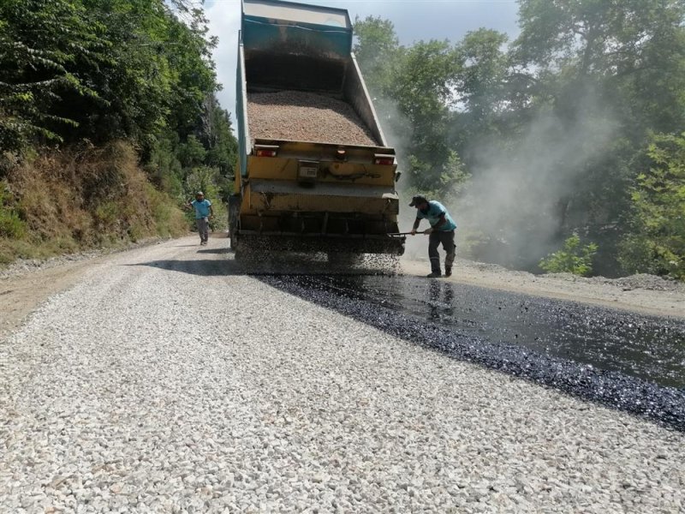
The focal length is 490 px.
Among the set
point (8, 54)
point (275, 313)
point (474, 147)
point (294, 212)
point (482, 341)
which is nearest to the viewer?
point (482, 341)

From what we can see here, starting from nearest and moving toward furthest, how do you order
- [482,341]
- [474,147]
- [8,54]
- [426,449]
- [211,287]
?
[426,449], [482,341], [211,287], [8,54], [474,147]

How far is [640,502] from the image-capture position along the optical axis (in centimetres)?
149

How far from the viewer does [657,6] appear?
2167 cm

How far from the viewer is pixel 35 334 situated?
328 centimetres

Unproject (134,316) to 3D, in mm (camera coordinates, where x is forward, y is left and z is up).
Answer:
(3824, 1641, -468)

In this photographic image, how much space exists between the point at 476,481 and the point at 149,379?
64.8 inches

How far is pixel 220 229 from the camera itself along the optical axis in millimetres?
25109

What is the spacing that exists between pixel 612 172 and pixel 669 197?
11448mm

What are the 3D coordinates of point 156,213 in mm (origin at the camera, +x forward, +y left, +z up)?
(16500, 6326, 1469)

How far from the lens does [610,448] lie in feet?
5.99

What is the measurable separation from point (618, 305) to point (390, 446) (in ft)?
15.1

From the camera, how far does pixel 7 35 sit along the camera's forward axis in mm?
8852

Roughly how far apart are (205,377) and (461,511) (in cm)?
151

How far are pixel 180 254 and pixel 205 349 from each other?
7.15 meters

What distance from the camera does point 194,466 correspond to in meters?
1.65

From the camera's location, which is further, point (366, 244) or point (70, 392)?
point (366, 244)

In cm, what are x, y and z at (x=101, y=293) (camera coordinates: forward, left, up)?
(479, 238, -36)

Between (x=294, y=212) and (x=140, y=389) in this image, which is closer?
(x=140, y=389)

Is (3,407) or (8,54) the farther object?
(8,54)

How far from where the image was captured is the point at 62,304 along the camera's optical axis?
4258 millimetres

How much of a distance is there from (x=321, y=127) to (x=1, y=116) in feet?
19.2

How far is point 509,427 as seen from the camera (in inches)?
78.1
